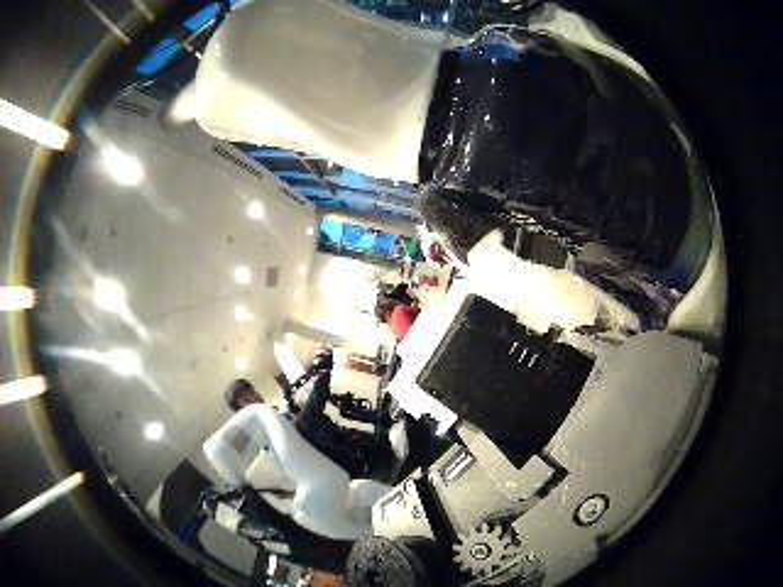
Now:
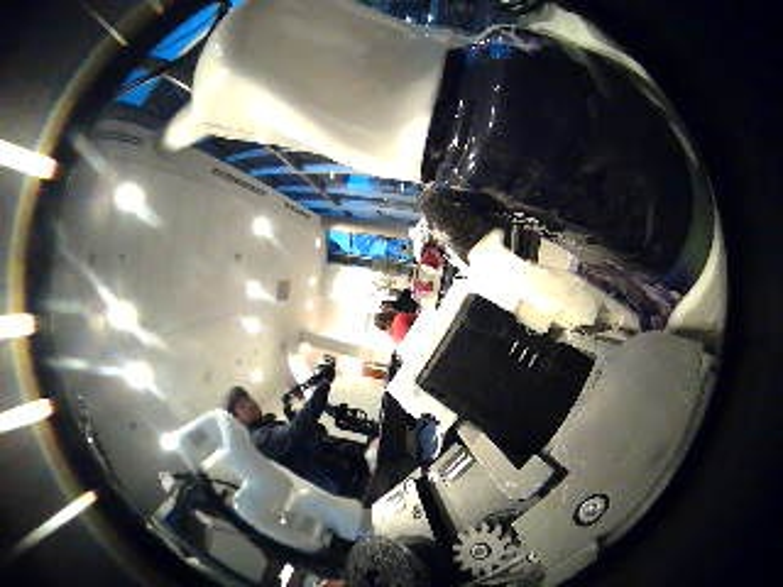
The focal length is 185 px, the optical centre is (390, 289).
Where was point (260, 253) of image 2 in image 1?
[252, 238]
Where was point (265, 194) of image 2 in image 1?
[262, 177]
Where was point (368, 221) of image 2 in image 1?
[361, 213]
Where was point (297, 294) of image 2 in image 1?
[286, 282]
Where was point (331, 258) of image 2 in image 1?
[322, 247]
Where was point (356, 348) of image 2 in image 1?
[341, 339]
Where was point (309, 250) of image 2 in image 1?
[301, 238]
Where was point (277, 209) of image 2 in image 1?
[272, 193]
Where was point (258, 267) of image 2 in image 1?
[249, 253]
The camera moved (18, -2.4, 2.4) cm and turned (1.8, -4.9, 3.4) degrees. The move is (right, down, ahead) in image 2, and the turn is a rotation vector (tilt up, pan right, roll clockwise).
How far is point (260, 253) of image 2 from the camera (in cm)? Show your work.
Match in image 1: (252, 238)
Lens distortion: too large to triangulate
Estimated depth ≈ 371.7 cm
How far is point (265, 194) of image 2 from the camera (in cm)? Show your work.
Match in image 1: (262, 177)
Lens distortion: too large to triangulate
Estimated depth ≈ 344.3 cm
